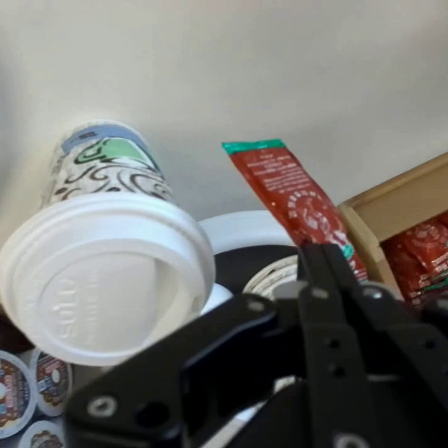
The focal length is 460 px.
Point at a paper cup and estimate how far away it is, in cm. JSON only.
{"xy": [106, 266], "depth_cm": 17.6}
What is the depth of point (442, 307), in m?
0.12
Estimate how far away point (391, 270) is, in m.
0.34
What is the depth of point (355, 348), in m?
0.10
